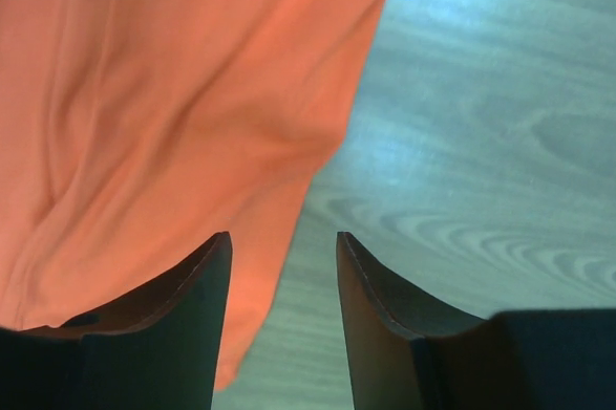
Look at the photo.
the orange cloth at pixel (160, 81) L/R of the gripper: Left.
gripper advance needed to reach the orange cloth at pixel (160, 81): 7.7 cm.
